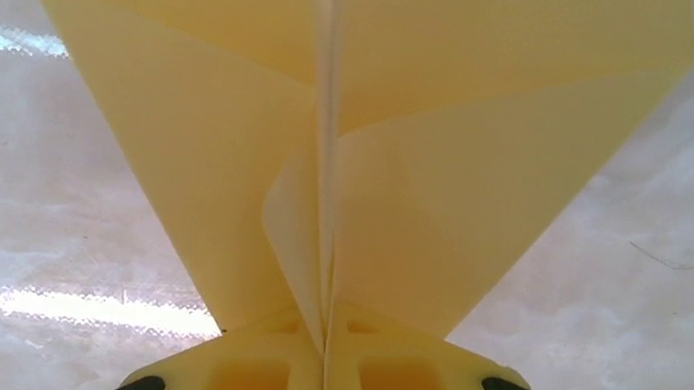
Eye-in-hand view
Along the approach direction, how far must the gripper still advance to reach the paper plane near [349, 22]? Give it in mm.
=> 44 mm in the pointing direction.
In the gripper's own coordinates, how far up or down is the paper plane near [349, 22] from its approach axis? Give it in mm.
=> Go 48 mm up.
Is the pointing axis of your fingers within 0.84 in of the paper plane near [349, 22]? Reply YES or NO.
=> NO.
